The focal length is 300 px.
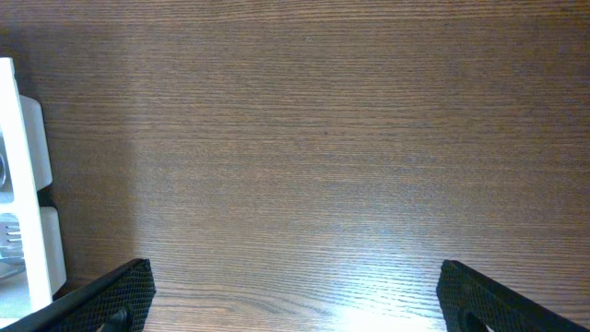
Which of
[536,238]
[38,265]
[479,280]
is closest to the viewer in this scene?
[479,280]

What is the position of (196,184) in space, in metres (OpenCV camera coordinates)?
(-0.090, 0.019, 0.283)

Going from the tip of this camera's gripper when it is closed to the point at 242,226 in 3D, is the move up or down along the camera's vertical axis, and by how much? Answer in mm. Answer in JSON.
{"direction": "down", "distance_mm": 24}

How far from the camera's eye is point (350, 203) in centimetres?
27.6

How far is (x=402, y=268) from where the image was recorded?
0.921 ft

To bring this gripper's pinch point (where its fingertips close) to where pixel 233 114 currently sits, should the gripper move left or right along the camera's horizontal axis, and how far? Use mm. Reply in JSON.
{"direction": "left", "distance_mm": 53}

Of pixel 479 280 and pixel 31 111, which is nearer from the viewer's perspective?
pixel 479 280

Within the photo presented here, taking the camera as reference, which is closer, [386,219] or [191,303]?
[386,219]

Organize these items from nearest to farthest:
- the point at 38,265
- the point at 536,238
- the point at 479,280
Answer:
the point at 479,280 < the point at 38,265 < the point at 536,238

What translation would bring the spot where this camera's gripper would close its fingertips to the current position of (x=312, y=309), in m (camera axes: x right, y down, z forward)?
(0.019, 0.106, 0.197)

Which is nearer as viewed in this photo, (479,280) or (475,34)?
(479,280)

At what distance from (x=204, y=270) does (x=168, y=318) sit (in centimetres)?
6.7

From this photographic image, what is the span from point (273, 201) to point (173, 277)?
12.8cm

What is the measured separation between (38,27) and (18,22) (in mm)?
18

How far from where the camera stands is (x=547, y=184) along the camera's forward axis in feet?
0.862

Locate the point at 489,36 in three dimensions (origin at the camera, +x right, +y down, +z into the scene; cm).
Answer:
(16.6, -10.8, 25.0)

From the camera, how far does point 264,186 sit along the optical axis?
279 mm

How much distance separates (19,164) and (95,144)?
0.060 meters

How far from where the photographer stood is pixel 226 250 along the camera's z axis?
289 millimetres

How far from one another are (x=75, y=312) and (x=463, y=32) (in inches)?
11.97

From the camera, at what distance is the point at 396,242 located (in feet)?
0.911

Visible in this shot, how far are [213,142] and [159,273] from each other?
0.470ft

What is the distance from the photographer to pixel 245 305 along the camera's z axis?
0.969ft

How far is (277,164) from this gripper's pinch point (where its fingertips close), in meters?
0.184

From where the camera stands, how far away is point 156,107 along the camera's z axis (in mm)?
276

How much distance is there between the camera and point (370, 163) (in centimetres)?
27.0

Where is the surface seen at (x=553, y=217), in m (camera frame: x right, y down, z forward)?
(0.235, 0.047, 0.266)
